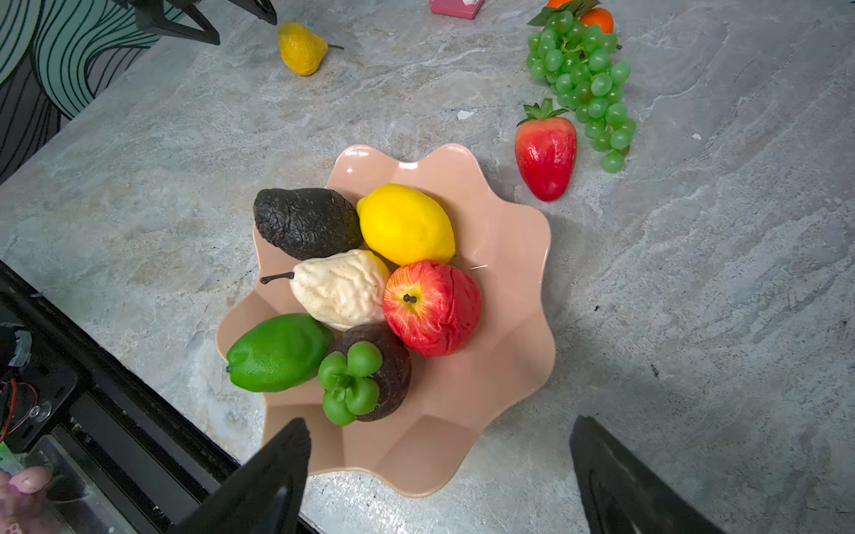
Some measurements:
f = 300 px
What lateral correction lines the TCP up with the fruit bowl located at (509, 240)? Roughly is fine. Say it as you would aloud.
Answer:
Fifty-nine millimetres to the right.
Does the mangosteen appear on the right-hand side relative to the gripper?
Answer:
No.
is the gripper right of the avocado
Answer:
Yes.
is the lemon left of the jaws
Answer:
Yes.
How deep is the mangosteen relative to the fingertips, in the gripper's pointing direction? Roughly is fine. Say it as you would aloud.
Answer:
Eighty-three millimetres.
Left or right of the gripper: the red strawberry?
Answer:
Right.
Q: lateral offset of the knobbly pear from the end effector's fingertips. Roughly is fine. Say it as you would aloud.
Answer:
Sixty-eight millimetres to the left.
How much more forward travel do the fingers need to be level with the lime? Roughly is fine. Say it as you would aloud.
Answer:
Eighty-nine millimetres.
